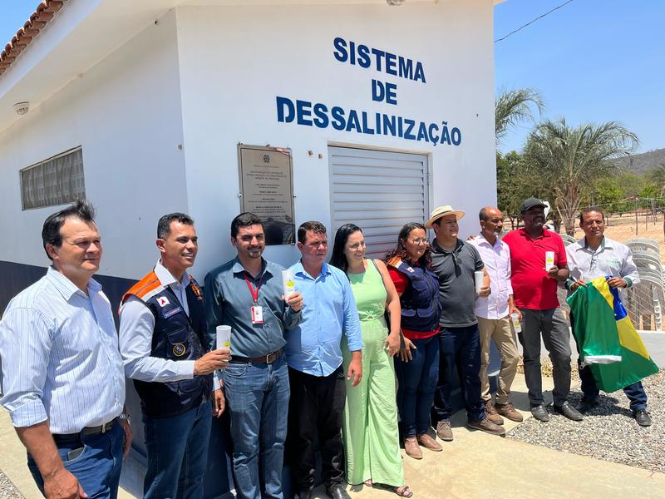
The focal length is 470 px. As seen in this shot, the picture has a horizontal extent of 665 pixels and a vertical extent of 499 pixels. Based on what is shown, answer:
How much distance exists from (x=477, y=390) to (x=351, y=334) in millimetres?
1765

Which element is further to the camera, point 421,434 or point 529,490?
point 421,434

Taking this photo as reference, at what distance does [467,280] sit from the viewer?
4336mm

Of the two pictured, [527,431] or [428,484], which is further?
[527,431]

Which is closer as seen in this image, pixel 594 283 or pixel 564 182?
pixel 594 283

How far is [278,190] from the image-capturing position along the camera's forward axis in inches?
145

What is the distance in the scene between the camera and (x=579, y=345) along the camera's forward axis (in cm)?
482

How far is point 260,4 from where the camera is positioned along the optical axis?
365 cm

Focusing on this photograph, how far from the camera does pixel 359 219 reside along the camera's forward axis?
14.8ft

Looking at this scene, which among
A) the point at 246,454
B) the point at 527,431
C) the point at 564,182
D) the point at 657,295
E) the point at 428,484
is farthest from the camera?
the point at 564,182

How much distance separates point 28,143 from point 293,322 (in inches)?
190

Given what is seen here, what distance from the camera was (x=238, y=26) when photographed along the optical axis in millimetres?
3518

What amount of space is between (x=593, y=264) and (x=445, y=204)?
1.61m

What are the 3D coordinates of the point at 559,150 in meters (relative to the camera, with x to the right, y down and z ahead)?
(8.27, -3.63, 17.19)

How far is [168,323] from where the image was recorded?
2.55 metres

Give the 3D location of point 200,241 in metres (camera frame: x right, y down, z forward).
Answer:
(-0.91, -0.05, 3.26)

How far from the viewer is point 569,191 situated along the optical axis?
1755cm

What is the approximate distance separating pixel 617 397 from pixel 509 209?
16.9 m

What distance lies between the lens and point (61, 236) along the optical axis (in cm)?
201

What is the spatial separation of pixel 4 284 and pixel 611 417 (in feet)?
27.1

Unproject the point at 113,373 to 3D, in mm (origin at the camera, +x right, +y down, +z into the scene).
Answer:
(-987, 560, 2121)

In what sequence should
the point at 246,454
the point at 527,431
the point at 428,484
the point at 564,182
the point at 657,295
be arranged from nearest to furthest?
the point at 246,454
the point at 428,484
the point at 527,431
the point at 657,295
the point at 564,182

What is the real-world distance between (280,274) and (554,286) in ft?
9.84
